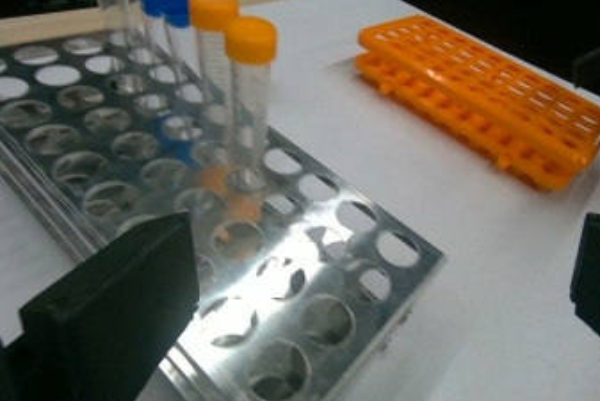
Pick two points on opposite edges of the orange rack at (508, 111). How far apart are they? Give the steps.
Physical span ≈ 23.8 cm
Edge pixels: (358, 35), (591, 159)
Span in pixels = √((591 - 358)² + (159 - 35)²) = 264 px
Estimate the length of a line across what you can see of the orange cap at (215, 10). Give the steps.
Physical span ≈ 1.9 cm
Edge pixels: (189, 10), (237, 10)
Span in pixels = 237 - 189 = 48 px
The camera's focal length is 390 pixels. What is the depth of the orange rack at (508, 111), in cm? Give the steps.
Distance = focal length × physical span / span in pixels = 390 × 23.8 / 264 = 35.2 cm
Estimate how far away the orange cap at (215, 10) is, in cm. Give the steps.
Distance = focal length × physical span / span in pixels = 390 × 1.9 / 48 = 15.4 cm
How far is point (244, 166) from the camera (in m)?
0.179
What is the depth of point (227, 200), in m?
0.162
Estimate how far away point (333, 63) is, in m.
0.428
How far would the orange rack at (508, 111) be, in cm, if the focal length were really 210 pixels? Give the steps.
Distance = focal length × physical span / span in pixels = 210 × 23.8 / 264 = 18.9 cm
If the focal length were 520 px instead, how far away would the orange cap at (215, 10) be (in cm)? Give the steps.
Distance = focal length × physical span / span in pixels = 520 × 1.9 / 48 = 20.6 cm
